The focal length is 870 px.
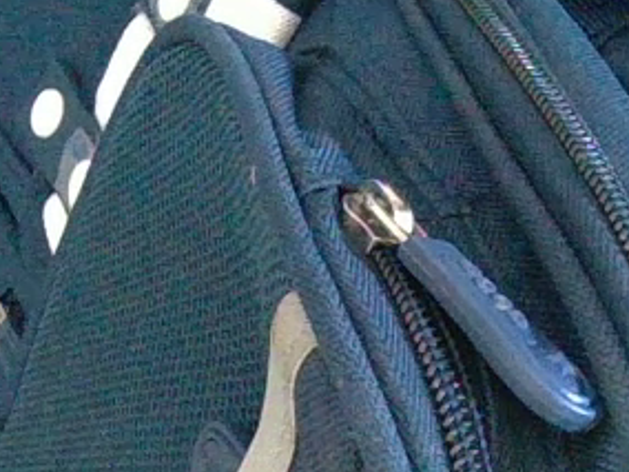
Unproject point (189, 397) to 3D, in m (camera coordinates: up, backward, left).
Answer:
(-0.025, -0.137, 0.019)

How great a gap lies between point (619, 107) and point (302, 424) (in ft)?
0.196

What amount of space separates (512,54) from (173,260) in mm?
59

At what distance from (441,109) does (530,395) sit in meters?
0.046

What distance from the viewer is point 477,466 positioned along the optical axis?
0.298ft

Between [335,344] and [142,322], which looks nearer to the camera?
[335,344]

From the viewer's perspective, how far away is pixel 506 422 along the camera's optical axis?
0.098 meters

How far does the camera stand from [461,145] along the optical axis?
0.120m

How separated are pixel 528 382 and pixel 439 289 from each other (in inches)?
0.58

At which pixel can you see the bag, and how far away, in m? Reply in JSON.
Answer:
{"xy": [162, 364], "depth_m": 0.141}

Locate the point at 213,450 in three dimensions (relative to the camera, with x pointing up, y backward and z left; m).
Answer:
(-0.033, -0.132, 0.015)

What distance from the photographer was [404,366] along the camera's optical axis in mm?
96

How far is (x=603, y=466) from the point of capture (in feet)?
0.307

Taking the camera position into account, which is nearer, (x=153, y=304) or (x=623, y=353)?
(x=623, y=353)

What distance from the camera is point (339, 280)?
103 mm

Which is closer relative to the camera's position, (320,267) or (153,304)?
(320,267)

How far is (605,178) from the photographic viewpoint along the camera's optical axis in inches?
4.06

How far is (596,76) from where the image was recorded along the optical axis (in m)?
0.117
